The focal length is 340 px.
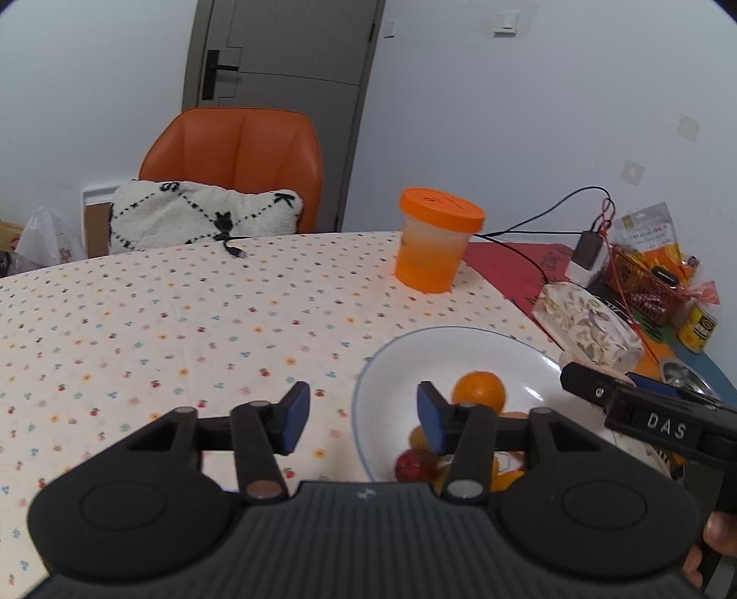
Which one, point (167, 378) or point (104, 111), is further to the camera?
point (104, 111)

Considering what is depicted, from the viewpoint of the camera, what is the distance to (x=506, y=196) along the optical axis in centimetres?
93.9

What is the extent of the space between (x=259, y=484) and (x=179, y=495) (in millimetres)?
17

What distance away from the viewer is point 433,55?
104.8cm

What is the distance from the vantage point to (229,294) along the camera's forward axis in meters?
0.33

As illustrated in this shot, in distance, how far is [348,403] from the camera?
0.809ft

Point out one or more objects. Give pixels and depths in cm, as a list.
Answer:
- small dark red fruit [415, 464]: 18.0 cm
- white plate [442, 341]: 27.5 cm
- orange-lidded cup [435, 240]: 36.8 cm
- orange chair [235, 161]: 76.7 cm

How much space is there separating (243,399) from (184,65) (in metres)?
1.50

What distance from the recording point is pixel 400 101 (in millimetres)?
1272

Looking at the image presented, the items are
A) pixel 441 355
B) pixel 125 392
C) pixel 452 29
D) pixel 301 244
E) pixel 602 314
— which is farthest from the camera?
pixel 452 29

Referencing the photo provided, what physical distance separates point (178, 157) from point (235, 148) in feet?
0.49

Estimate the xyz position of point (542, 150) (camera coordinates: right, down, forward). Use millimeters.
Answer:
(490, -437, 792)

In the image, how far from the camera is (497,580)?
0.04 m

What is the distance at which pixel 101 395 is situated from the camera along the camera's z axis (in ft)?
0.64

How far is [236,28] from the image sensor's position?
40.08 inches

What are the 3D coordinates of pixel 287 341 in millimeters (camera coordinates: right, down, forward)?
(-67, 28, 288)

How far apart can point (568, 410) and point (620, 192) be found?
26.97 inches

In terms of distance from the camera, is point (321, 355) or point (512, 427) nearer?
point (512, 427)
